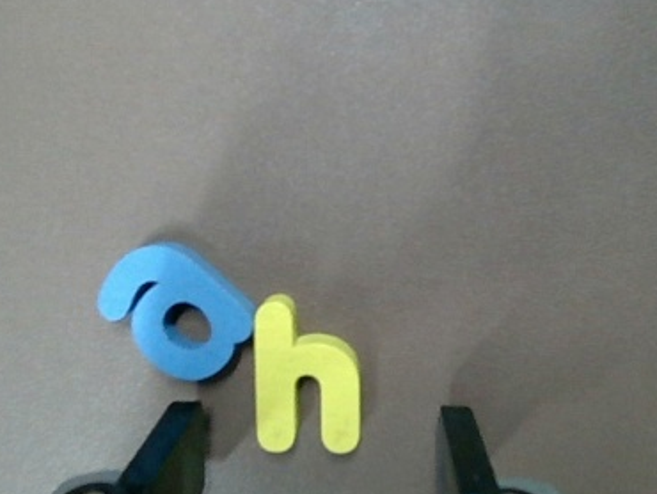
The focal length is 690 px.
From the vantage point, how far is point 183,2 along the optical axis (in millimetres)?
154

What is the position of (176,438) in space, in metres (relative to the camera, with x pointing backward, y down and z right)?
(-0.143, 0.038, -0.030)

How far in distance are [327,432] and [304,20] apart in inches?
3.58

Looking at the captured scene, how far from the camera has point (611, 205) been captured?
148mm

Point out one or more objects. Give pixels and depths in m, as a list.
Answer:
- blue rounded lowercase letter [180,311]: 0.160 m

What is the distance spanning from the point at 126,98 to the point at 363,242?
0.063 metres

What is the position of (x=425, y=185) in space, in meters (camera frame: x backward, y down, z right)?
(-0.152, -0.014, 0.022)

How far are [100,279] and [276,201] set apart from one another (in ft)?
0.148

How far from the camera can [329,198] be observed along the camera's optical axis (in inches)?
6.08

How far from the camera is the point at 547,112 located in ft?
0.484

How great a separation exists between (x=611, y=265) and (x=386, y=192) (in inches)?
2.06

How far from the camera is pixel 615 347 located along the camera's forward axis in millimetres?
151

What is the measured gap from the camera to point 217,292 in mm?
152

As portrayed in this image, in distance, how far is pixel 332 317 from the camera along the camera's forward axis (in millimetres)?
157

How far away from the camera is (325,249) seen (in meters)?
0.156
